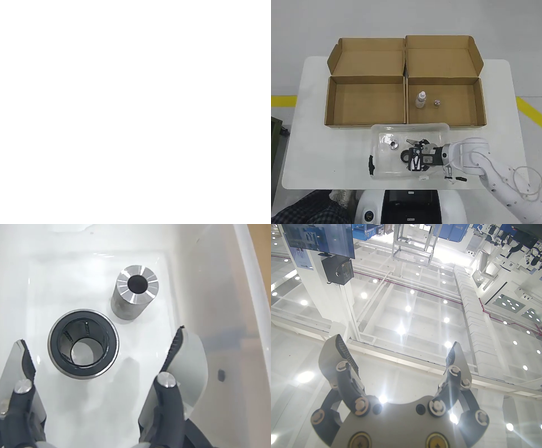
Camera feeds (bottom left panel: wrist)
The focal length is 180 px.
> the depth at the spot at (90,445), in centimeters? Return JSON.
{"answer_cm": 17.4}
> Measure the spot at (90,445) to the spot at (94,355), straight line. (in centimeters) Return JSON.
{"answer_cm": 9.1}
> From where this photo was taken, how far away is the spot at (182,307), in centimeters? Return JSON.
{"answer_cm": 21.5}
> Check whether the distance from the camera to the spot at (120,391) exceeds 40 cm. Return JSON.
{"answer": false}
